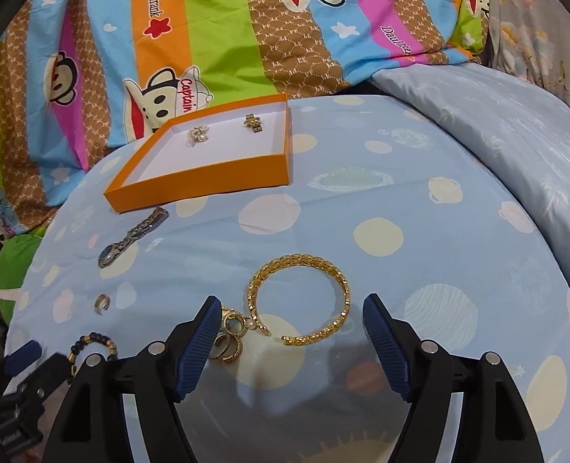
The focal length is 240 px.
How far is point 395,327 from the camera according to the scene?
8.1 centimetres

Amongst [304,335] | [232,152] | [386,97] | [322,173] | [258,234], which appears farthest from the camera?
[386,97]

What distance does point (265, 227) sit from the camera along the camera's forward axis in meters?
0.18

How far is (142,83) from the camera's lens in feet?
1.24

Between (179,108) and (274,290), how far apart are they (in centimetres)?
46.6

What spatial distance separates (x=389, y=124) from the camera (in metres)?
0.27

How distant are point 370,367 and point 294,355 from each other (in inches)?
1.59

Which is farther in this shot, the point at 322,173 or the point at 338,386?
the point at 322,173

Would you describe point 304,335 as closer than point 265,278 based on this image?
Yes

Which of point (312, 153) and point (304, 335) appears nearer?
point (304, 335)

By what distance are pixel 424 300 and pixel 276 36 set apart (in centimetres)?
53.4

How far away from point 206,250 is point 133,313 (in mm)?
76

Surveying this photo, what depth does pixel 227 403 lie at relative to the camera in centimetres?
10.0

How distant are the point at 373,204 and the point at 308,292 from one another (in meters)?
0.09

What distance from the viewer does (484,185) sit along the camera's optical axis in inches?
6.82

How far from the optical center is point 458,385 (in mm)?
53

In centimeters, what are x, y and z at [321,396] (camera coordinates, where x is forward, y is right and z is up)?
(9.7, 1.7, -8.1)

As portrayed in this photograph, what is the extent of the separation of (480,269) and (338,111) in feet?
0.93

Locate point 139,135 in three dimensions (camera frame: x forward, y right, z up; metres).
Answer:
(0.432, -0.324, 0.215)

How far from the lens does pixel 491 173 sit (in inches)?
7.17

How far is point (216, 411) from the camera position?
3.81 inches

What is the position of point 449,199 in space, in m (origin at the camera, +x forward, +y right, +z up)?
(0.168, 0.139, 0.029)

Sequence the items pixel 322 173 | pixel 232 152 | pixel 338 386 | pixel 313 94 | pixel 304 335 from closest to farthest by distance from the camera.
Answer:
pixel 338 386 → pixel 304 335 → pixel 322 173 → pixel 232 152 → pixel 313 94
